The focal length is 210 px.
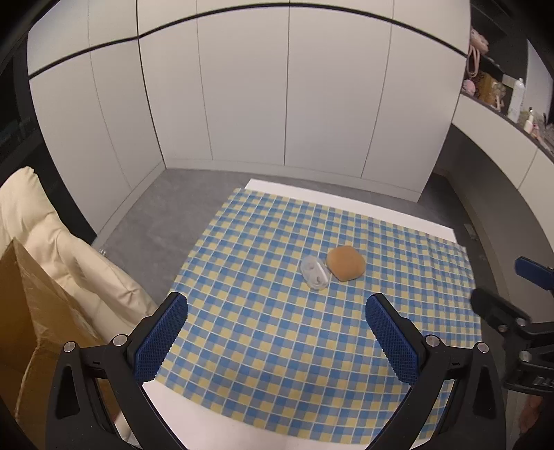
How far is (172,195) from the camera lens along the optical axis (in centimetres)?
119.8

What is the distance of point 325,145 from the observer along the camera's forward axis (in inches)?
42.66

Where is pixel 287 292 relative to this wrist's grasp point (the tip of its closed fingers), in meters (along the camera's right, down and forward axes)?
(0.018, 0.055, 0.189)

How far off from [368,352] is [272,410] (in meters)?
0.157

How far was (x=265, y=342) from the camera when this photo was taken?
267 mm

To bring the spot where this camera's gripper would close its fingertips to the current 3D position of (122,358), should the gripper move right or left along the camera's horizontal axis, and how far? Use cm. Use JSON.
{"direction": "left", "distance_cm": 5.4}

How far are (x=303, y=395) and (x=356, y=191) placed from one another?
47.67 inches

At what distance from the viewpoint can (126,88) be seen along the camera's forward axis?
2.562 feet

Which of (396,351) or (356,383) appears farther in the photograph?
(356,383)

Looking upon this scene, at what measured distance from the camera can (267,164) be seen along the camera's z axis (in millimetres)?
1260

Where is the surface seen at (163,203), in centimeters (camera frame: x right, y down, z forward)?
(-68.3, -18.7, 115.2)

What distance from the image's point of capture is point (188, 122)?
1105 millimetres

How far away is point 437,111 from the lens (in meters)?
0.729

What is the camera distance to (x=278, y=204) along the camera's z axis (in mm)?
452

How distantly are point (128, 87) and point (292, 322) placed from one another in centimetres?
141.7

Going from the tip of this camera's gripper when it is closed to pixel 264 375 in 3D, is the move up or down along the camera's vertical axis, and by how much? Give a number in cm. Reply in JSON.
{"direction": "down", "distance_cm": 15.1}

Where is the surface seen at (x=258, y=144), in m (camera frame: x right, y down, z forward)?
(-0.104, -0.525, 1.165)

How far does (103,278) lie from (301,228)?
0.368m

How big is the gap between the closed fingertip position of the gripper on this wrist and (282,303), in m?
0.191

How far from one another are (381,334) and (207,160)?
4.691ft

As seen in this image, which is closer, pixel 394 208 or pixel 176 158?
pixel 394 208

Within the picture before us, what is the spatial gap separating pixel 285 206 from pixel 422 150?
103.2 centimetres

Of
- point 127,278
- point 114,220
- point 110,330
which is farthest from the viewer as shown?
point 114,220

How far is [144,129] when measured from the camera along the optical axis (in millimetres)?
1062

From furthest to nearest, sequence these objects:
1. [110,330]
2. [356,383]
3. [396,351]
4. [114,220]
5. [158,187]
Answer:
[158,187], [114,220], [110,330], [356,383], [396,351]

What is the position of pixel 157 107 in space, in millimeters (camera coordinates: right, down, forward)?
(-765, -818, 1035)

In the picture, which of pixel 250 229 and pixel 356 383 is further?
pixel 250 229
